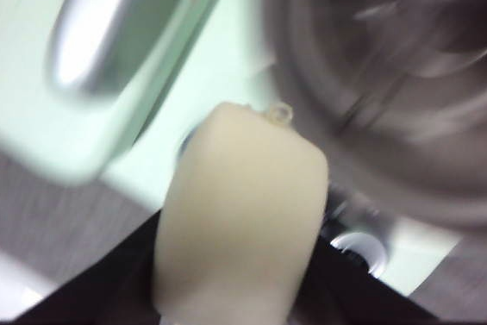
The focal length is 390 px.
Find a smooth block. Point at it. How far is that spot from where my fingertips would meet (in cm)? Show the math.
Where the fingertips would meet: at (224, 216), depth ≈ 12.3 cm
Smooth block: at (240, 222), depth ≈ 8.0 cm
Ahead = object depth - fingertip depth = 8.0 - 12.3 = -4.3 cm
Right of the fingertips ≈ 0.3 cm
Down from the fingertips ≈ -0.9 cm
Straight-line distance = √(ahead² + right² + down²) = √((-4.3)² + 0.3² + (-0.9)²) = 4.4 cm
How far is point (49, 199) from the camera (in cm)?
30.1
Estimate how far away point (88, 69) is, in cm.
14.4
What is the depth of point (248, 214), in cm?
8.0
